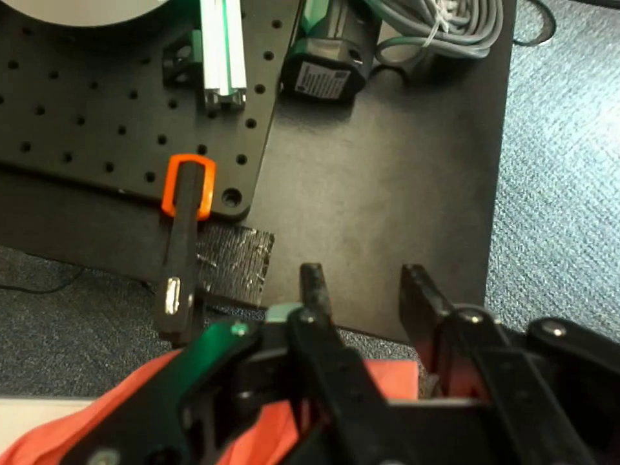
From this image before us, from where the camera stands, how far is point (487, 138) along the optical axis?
0.337 m

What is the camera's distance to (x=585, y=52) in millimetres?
1384

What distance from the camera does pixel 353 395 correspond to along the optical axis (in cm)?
9.1

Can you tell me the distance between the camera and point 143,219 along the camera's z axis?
0.944 feet

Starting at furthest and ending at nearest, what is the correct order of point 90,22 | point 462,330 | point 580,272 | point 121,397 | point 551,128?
1. point 551,128
2. point 580,272
3. point 121,397
4. point 90,22
5. point 462,330

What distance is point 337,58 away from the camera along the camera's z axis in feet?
0.933

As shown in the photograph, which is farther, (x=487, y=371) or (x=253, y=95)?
(x=253, y=95)

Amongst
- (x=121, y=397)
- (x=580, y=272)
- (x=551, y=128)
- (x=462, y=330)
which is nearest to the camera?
(x=462, y=330)

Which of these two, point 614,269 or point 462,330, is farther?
point 614,269

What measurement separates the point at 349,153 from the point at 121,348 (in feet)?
2.907

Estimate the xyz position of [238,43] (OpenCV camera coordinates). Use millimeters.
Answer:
(-44, -115, 286)

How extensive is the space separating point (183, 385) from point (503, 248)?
3.982 feet

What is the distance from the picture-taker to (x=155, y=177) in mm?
282

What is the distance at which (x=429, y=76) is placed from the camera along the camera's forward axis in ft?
1.121

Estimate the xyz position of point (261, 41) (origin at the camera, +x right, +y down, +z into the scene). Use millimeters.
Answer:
(-32, -126, 311)

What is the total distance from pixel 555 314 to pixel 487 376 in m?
1.231

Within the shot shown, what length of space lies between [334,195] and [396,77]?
100 millimetres

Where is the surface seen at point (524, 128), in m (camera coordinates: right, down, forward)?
(0.560, -0.273, 1.296)

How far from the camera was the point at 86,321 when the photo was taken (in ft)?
3.351

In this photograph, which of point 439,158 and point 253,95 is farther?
point 439,158

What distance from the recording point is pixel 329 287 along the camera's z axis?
0.965 ft

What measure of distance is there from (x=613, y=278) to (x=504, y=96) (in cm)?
109.0

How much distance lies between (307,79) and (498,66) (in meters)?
0.146
